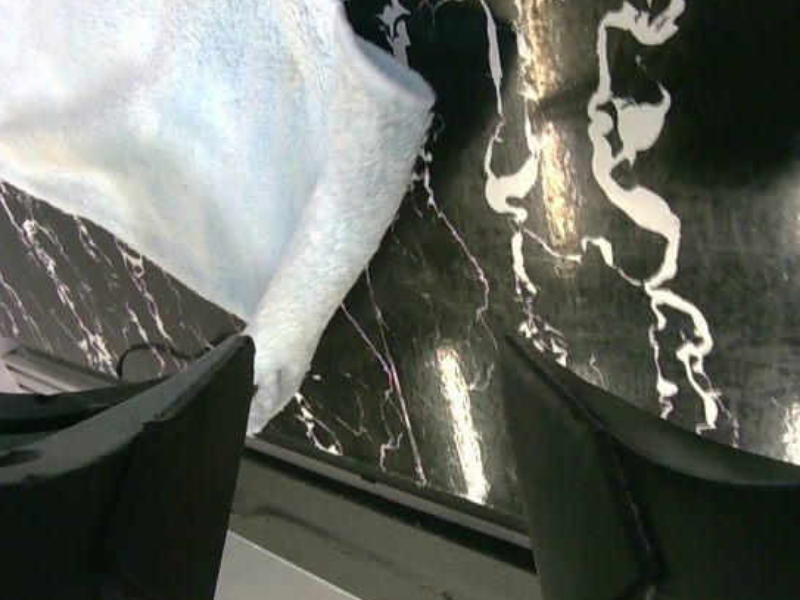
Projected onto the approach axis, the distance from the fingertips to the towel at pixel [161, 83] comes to 153 mm.
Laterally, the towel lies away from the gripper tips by 98 mm to the left.
